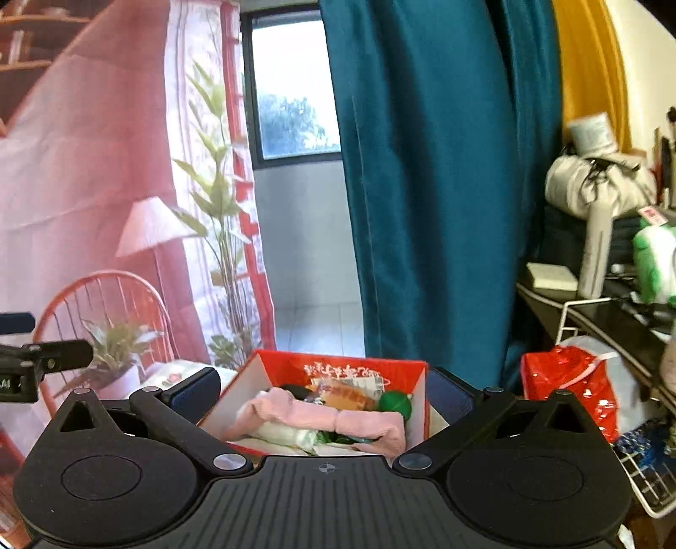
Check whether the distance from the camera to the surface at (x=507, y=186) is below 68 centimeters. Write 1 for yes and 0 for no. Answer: 1
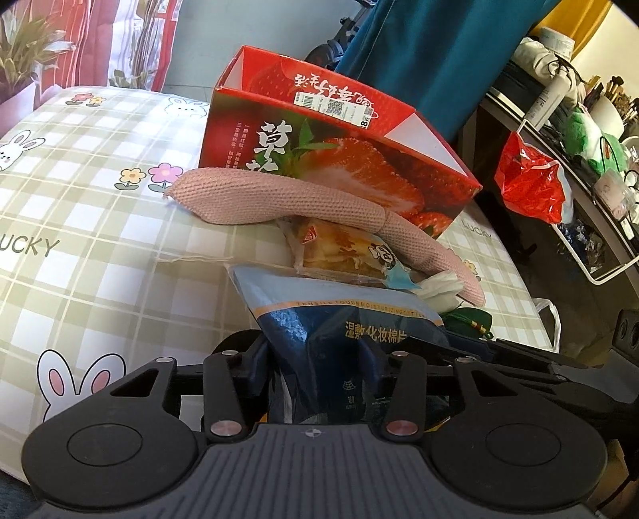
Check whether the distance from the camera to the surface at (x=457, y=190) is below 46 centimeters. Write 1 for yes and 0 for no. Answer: 1
